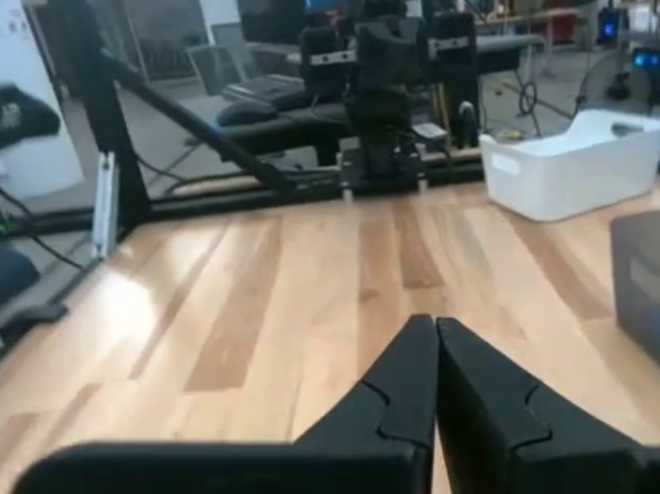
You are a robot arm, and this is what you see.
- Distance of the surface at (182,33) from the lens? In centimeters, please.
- 465.5 centimeters
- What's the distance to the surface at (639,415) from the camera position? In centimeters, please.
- 30.5 centimeters
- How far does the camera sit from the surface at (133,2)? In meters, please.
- 4.571 meters
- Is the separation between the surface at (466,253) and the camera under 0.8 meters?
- Yes
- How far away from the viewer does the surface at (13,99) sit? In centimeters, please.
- 88.8 centimeters
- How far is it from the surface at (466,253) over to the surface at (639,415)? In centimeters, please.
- 26.1 centimeters
